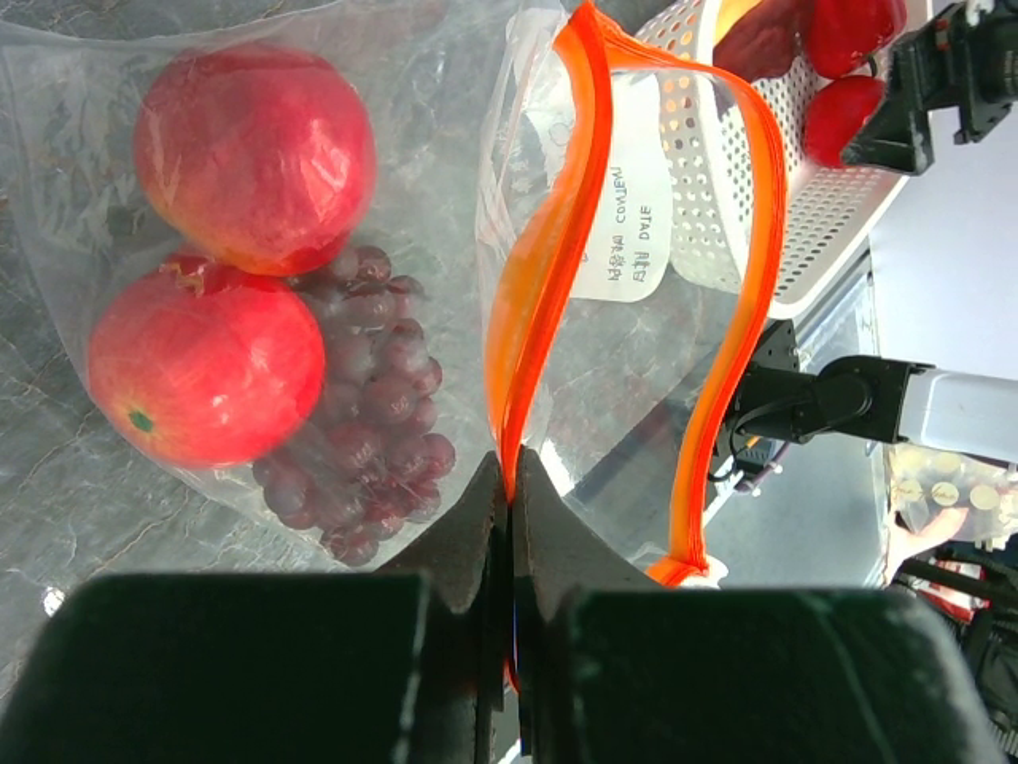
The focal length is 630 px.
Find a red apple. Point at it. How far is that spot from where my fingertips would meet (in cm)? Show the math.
Where the fingertips would meet: pixel (511, 463), depth ≈ 14.9 cm
Red apple: pixel (207, 354), depth ≈ 21.2 cm
Forward = object depth - fingertip depth = 21.2 - 14.9 = 6.3 cm
Right of the fingertips ≈ -10.5 cm
Down from the fingertips ≈ -2.9 cm
Total distance = √(forward² + right² + down²) = √(6.3² + (-10.5)² + (-2.9)²) = 12.6 cm
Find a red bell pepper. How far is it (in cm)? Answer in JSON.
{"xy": [850, 31], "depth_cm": 50.9}
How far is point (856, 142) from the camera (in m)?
0.512
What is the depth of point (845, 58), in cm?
52.3
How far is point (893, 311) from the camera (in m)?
0.762
